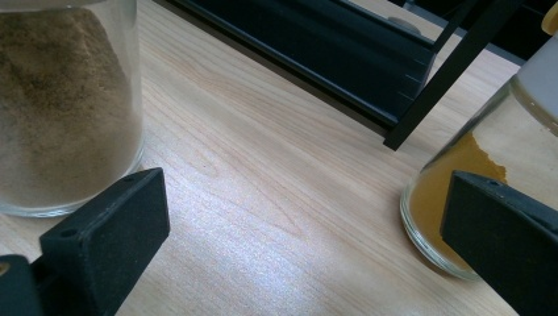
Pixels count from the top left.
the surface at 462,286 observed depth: 10.9 cm
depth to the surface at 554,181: 7.0 cm
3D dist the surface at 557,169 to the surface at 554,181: 0.3 cm
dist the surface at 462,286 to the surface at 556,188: 5.7 cm
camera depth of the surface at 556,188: 7.0 cm
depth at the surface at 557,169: 6.8 cm
